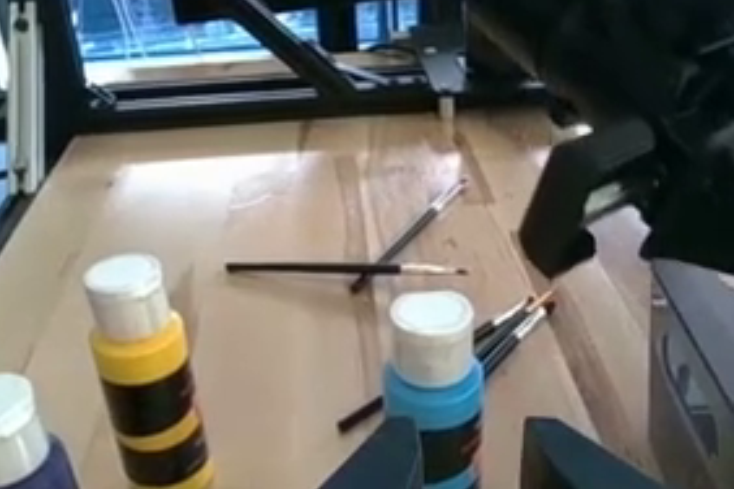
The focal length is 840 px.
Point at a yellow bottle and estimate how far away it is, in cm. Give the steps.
Position in the image: (139, 342)
Edges: (104, 388), (189, 371)
Span in pixels = sqrt((189 - 104)^2 + (388 - 371)^2) = 87 px
Physical span: about 3.0 cm
Depth = focal length * physical span / span in pixels = 840 * 3.0 / 87 = 29.0 cm
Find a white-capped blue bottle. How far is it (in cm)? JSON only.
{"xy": [433, 375], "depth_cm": 26.5}
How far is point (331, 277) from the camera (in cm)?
48.4
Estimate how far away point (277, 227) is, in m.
0.540
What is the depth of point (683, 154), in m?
0.288
